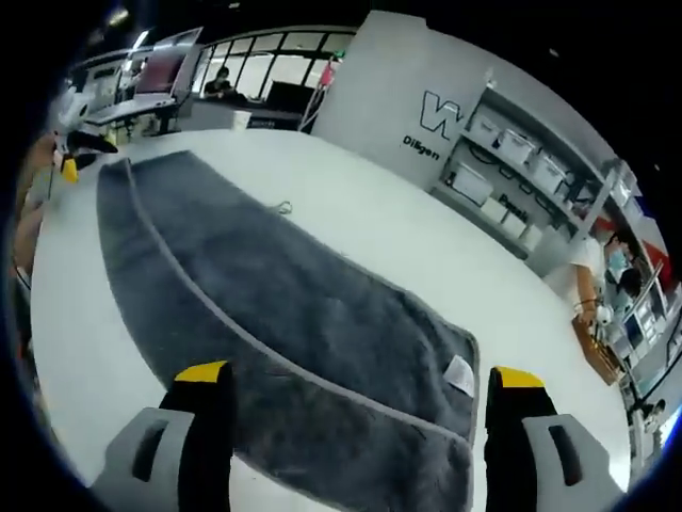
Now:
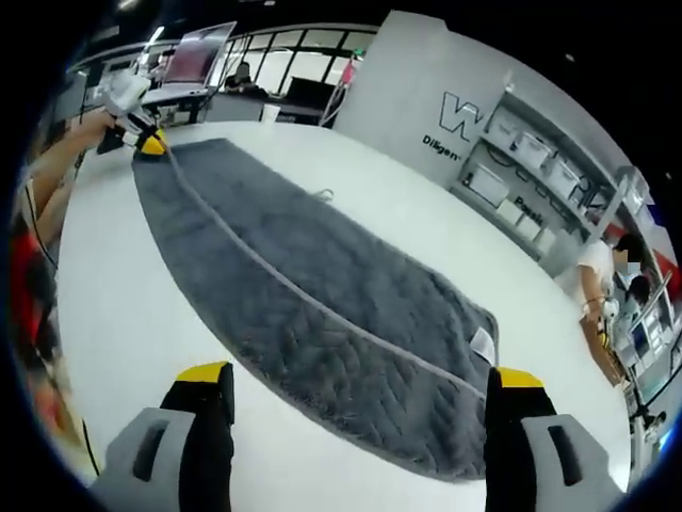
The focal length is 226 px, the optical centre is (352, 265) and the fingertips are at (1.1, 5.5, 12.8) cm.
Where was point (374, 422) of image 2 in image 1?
[322, 477]
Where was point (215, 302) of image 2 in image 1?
[155, 340]
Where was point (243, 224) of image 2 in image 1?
[188, 249]
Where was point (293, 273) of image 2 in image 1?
[234, 306]
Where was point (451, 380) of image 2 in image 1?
[415, 425]
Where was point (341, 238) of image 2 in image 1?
[294, 259]
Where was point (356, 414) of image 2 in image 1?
[300, 469]
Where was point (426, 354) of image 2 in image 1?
[385, 395]
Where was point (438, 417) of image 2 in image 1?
[399, 467]
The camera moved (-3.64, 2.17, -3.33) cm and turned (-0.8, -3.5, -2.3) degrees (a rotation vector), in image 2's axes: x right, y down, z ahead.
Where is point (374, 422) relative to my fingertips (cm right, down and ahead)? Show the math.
In image 1: (322, 477)
Lens distortion: too large to triangulate
Depth ≈ 13.5 cm
Right of the camera ≈ 1.6 cm
Down from the camera ≈ 11.5 cm
From the fingertips = (right, down, depth) - fingertips = (1.6, 11.5, 13.5) - (1.1, 5.5, 12.8) = (0.5, 6.0, 0.7) cm
Would closing now pinch that exact spot? no
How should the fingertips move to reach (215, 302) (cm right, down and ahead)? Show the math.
In image 1: (155, 340)
Lens distortion: too large to triangulate
Depth ≈ 16.0 cm
Right of the camera ≈ -11.3 cm
Down from the camera ≈ 3.1 cm
From the fingertips = (right, down, depth) - fingertips = (-11.3, 3.1, 16.0) - (1.1, 5.5, 12.8) = (-12.4, -2.4, 3.2) cm
Would closing now pinch that exact spot? no
